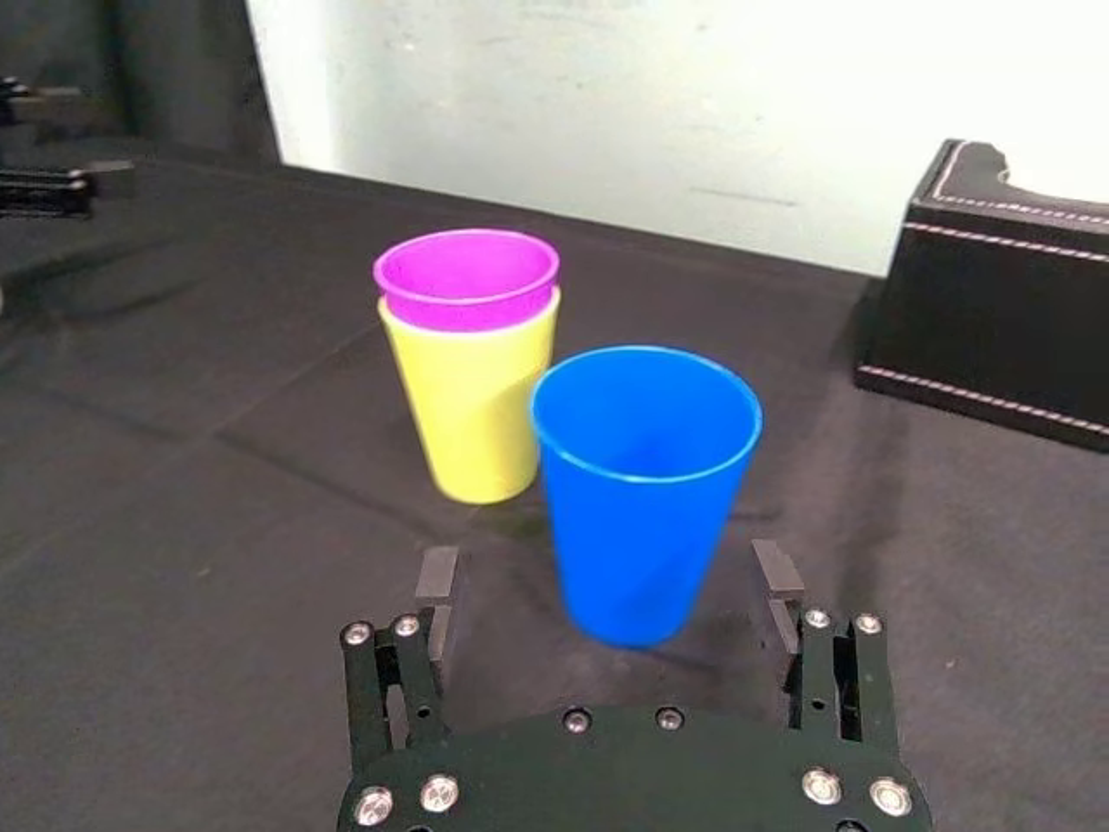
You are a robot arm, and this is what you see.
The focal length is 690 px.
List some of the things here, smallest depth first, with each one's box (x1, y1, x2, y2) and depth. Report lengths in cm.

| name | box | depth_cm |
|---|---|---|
| blue plastic cup | [532, 347, 762, 647] | 23.1 |
| yellow plastic cup | [378, 289, 561, 504] | 23.5 |
| pink plastic cup | [373, 229, 560, 331] | 26.9 |
| black leather box | [856, 140, 1109, 452] | 29.0 |

